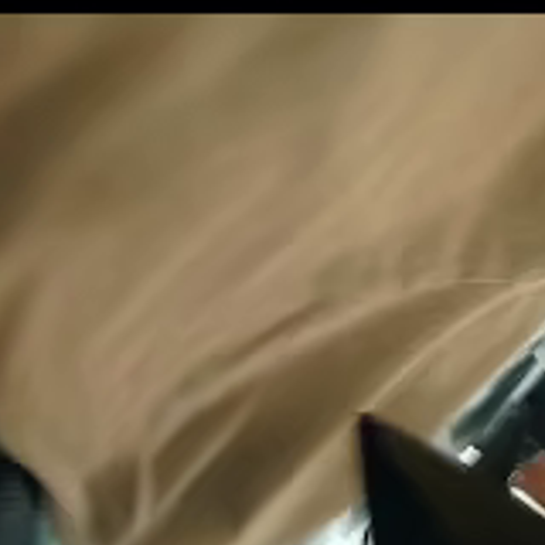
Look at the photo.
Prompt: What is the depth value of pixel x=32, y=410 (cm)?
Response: Close to 16.6 centimetres.

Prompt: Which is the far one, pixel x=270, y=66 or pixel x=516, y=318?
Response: The more distant is pixel x=516, y=318.

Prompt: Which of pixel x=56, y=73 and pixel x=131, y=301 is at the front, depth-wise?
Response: Pixel x=56, y=73.

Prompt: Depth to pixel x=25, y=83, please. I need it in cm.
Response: Looks like 11.3 centimetres.

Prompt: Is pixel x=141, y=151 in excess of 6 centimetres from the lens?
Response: yep

